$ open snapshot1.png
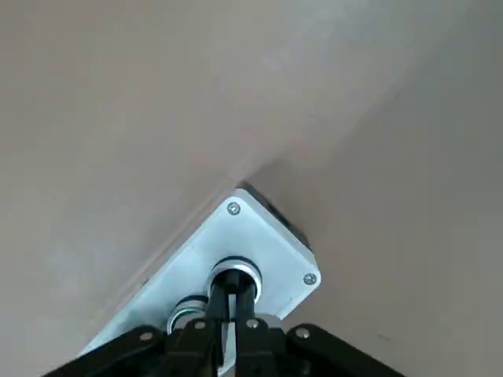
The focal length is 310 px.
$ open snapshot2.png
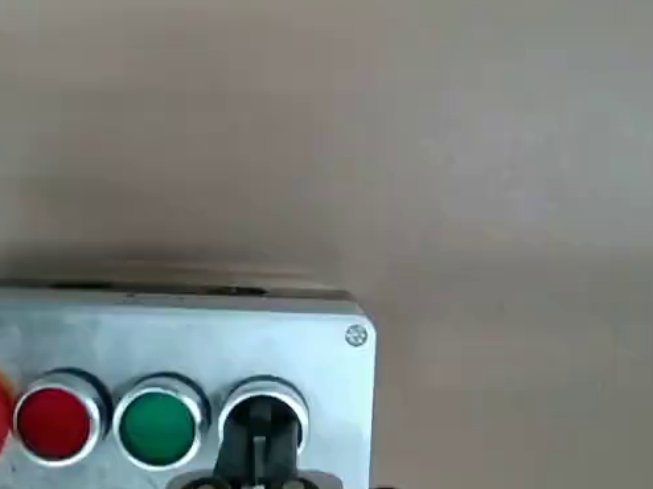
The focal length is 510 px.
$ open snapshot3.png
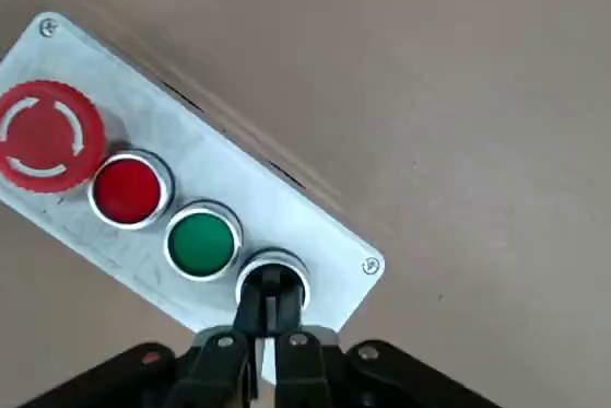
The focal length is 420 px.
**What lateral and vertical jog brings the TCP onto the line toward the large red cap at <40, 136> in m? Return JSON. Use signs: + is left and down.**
{"left_m": 0.078, "down_m": -0.062}

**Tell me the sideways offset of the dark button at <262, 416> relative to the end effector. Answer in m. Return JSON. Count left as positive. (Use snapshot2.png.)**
{"left_m": 0.001}

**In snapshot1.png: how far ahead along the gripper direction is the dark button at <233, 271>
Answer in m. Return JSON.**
{"result_m": 0.005}

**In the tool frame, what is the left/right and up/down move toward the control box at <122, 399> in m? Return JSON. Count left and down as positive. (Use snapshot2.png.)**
{"left_m": 0.044, "down_m": -0.012}

